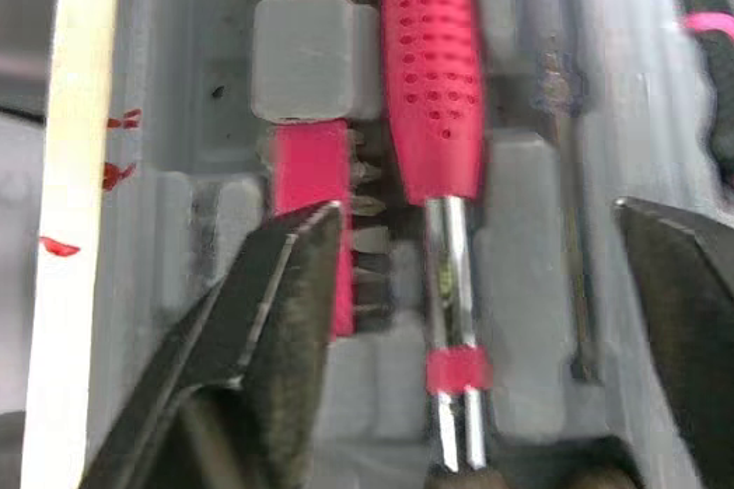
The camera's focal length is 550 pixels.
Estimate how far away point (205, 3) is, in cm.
13.7
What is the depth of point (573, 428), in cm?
11.6
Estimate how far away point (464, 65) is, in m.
0.125
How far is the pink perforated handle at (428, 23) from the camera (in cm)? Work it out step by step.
Physical size ≈ 2.2 cm
Edge pixels: (382, 27), (474, 20)
Size in pixels = √((474 - 382)² + (27 - 20)²) = 92 px
Distance = focal length · physical size / size in pixels = 550 · 2.2 / 92 = 13.2 cm
